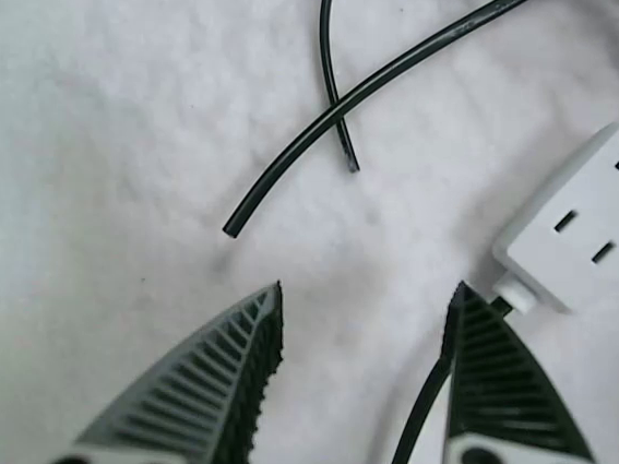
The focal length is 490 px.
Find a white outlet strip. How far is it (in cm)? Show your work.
Position in the image: (590, 221)
Opposite edges: (576, 153), (576, 309)
Apparent size = 309 - 153 = 156 px
Actual size ~ 4.5 cm
Distance = focal length * actual size / apparent size = 490 * 4.5 / 156 = 14.1 cm
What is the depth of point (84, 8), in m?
0.188
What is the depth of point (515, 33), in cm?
15.3
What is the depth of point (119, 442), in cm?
8.0
